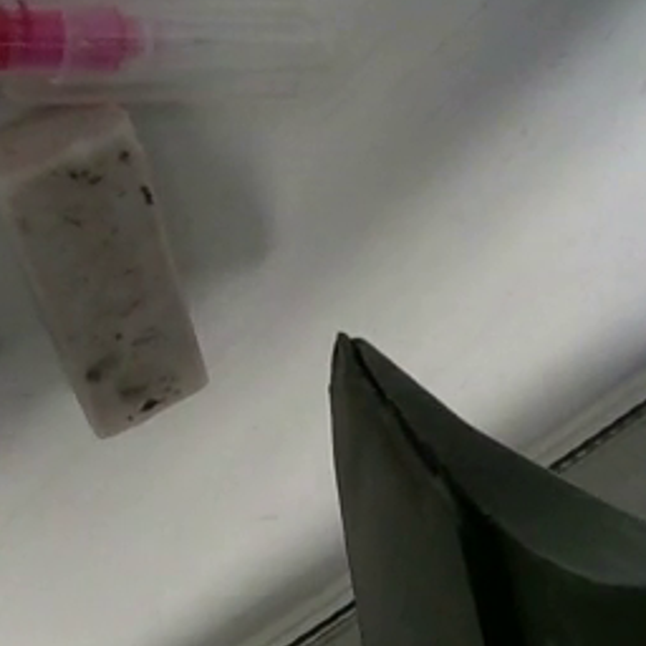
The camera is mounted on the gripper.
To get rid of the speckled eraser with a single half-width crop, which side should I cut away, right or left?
left

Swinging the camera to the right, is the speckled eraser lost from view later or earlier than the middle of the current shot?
earlier

